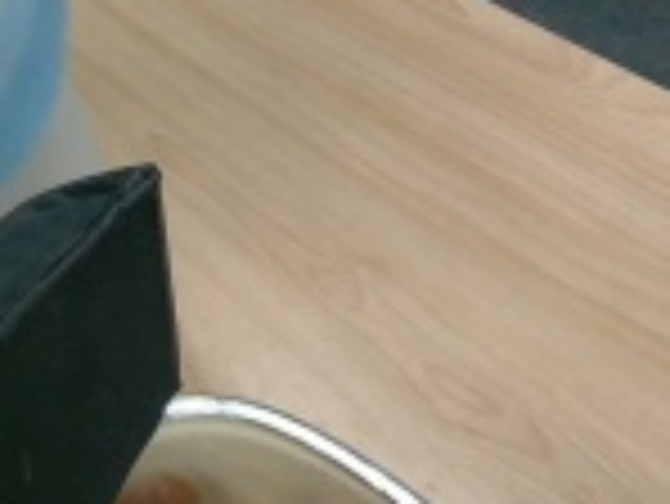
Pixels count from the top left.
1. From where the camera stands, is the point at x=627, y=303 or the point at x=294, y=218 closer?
point at x=627, y=303
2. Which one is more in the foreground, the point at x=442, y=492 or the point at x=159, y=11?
point at x=442, y=492
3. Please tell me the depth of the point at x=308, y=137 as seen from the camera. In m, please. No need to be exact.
0.48
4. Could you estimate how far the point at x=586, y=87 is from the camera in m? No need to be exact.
0.47
